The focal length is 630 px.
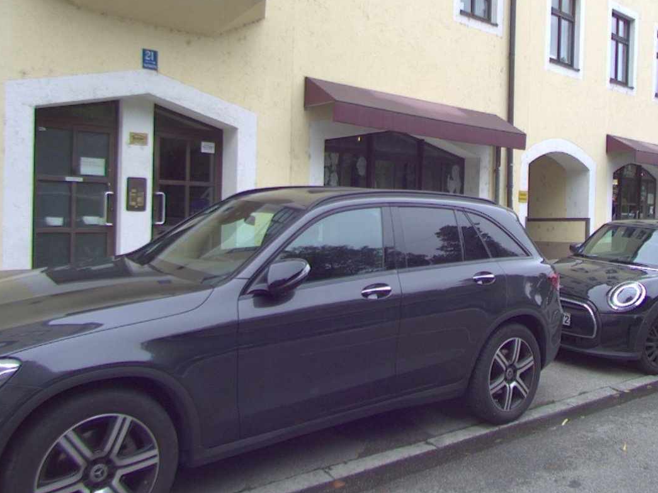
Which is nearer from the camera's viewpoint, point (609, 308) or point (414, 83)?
point (609, 308)

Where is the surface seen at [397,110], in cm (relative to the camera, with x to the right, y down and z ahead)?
(112, -213, 996)

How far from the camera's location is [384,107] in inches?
385

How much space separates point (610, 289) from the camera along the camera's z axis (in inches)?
231

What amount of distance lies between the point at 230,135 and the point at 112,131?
1646mm

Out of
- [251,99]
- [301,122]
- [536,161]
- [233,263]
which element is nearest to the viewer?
[233,263]

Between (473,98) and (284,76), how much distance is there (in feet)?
14.8

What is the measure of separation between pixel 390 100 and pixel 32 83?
5.23 metres

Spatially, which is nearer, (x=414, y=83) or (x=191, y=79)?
(x=191, y=79)

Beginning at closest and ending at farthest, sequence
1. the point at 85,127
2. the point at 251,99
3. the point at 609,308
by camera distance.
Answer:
the point at 609,308 < the point at 85,127 < the point at 251,99

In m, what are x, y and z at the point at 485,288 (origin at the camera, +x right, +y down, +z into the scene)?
(1.09, 0.28, 4.27)

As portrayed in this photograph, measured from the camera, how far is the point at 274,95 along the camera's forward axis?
9.41 meters

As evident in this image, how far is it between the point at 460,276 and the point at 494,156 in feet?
30.1

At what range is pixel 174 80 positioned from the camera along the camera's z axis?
334 inches

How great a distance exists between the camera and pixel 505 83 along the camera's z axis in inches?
507

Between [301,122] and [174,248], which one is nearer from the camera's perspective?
[174,248]

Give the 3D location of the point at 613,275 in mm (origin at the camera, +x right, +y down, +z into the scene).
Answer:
(2806, 272, 5978)

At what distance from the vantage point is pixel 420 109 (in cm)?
1056

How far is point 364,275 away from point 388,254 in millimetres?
221

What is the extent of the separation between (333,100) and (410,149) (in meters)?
3.33

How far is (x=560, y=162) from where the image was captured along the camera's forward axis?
15.9m

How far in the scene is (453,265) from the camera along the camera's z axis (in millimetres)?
4092

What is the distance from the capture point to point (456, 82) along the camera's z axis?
11930 millimetres
